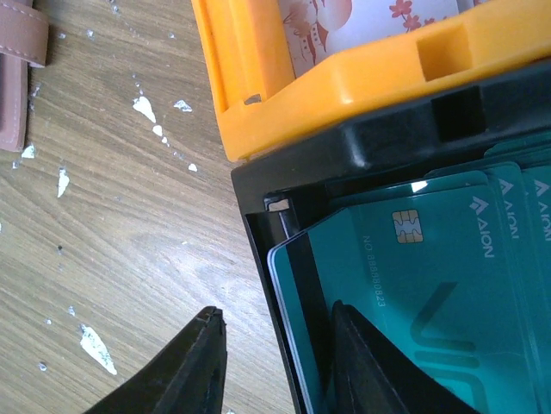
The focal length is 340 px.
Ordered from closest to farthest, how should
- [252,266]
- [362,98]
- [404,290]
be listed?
[362,98], [404,290], [252,266]

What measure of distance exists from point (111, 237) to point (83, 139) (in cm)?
4.9

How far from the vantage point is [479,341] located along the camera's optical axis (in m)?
0.102

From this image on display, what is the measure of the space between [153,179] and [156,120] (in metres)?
0.027

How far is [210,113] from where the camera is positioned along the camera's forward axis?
14.3cm

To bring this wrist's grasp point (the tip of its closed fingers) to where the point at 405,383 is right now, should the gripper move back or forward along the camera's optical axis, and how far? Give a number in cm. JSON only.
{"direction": "back", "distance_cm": 4.0}

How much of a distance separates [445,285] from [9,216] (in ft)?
0.683

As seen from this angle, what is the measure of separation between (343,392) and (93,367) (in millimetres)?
151

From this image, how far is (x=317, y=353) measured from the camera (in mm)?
93

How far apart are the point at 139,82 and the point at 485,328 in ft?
0.532

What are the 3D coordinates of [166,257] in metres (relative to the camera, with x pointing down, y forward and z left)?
(0.023, 0.157, 0.051)

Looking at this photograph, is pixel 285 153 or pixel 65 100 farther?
pixel 65 100

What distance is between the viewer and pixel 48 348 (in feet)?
0.597

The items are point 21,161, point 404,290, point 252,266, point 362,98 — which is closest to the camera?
point 362,98

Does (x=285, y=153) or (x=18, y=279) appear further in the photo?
(x=18, y=279)

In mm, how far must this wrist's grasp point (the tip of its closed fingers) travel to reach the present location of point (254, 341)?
63

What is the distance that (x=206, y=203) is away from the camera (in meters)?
0.149

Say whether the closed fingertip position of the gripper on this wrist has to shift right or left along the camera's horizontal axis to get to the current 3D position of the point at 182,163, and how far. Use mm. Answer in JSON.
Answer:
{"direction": "left", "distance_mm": 42}

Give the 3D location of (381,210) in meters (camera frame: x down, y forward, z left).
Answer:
(0.001, 0.108, -0.034)

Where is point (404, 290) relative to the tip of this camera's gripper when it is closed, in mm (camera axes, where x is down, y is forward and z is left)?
(-6, 14, -41)

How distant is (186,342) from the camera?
0.071 metres

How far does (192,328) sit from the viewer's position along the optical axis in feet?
0.256

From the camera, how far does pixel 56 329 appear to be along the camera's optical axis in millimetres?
179

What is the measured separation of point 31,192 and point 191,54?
0.111 metres

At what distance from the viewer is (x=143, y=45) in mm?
146

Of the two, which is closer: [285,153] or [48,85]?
[285,153]

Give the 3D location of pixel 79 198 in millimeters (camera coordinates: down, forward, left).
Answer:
(-5, 165, 97)
